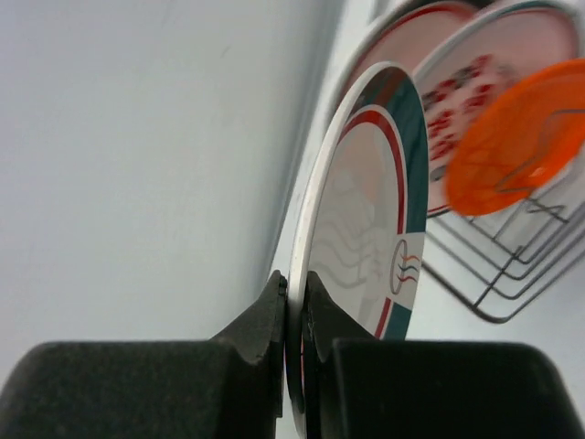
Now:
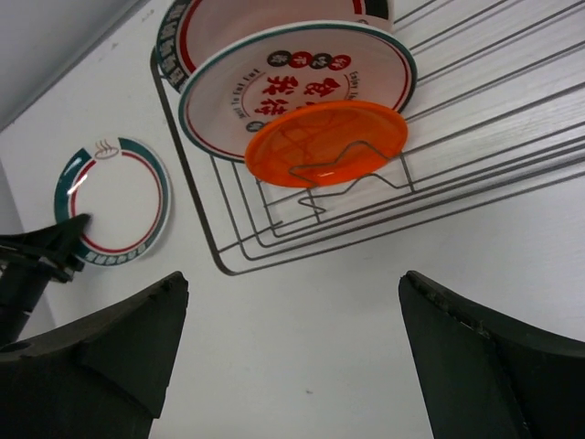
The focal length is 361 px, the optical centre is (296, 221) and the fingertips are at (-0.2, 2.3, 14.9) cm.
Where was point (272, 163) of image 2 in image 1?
[475, 194]
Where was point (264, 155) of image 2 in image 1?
[464, 192]
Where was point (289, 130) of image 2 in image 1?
[469, 156]
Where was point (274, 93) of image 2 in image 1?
[439, 133]
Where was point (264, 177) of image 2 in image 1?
[475, 212]
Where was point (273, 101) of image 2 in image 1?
[442, 140]
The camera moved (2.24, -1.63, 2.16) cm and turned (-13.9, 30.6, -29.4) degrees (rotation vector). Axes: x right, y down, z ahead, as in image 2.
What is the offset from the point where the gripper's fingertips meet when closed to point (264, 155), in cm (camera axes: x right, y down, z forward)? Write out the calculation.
Match in image 1: (464, 192)
Lens distortion: too large to triangulate
Estimated depth ≈ 32.8 cm
Right of the camera = (x - centre x) * depth / focal length = (264 - 296) * 32.8 / 361 = -2.9 cm
Down from the camera = (y - centre y) * depth / focal length = (155 - 221) * 32.8 / 361 = -6.0 cm
Offset = (right, down, depth) - fingertips = (-2.9, -6.0, 32.8) - (-0.2, 2.3, 14.9) = (-2.7, -8.3, 17.9) cm
Between the fingers? no
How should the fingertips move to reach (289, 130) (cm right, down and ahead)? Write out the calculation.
Match in image 1: (469, 156)
Lens distortion: too large to triangulate
Estimated depth ≈ 30.1 cm
Right of the camera = (x - centre x) * depth / focal length = (289 - 296) * 30.1 / 361 = -0.6 cm
Down from the camera = (y - centre y) * depth / focal length = (130 - 221) * 30.1 / 361 = -7.6 cm
Offset = (right, down, depth) - fingertips = (-0.6, -7.6, 30.1) - (-0.2, 2.3, 14.9) = (-0.4, -9.9, 15.2) cm
Between the fingers? no
